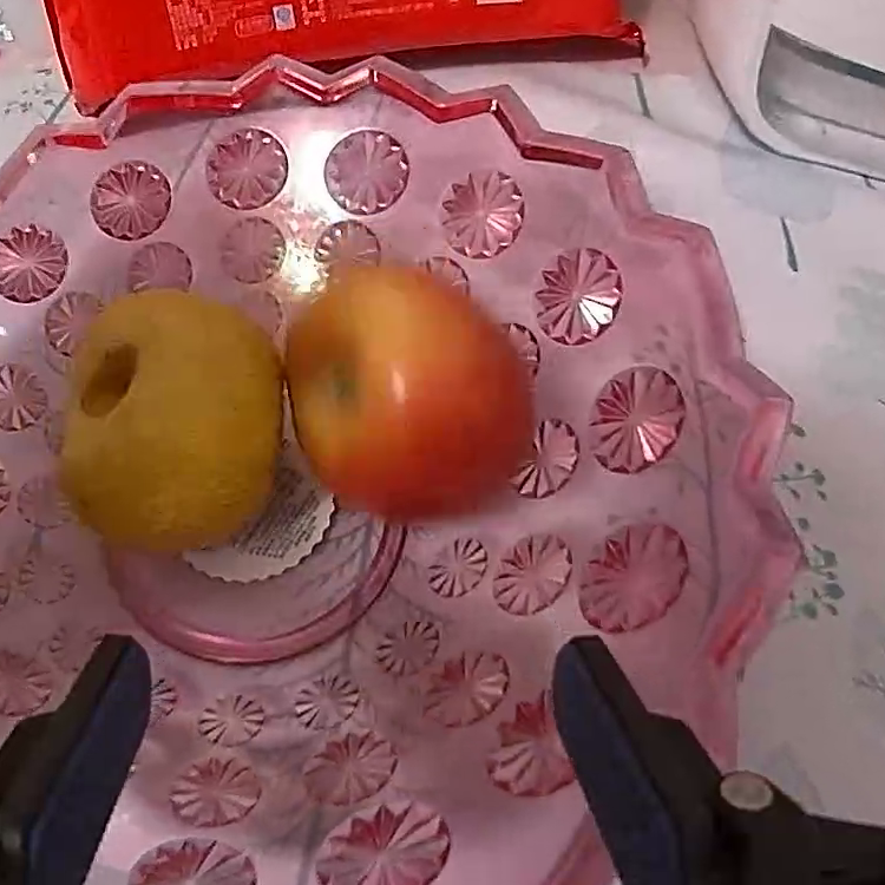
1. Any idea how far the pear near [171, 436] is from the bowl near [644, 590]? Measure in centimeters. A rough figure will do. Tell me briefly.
It comes to 12 cm.
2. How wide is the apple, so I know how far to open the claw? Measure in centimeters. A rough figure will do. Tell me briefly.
About 6 cm, judging by the image.
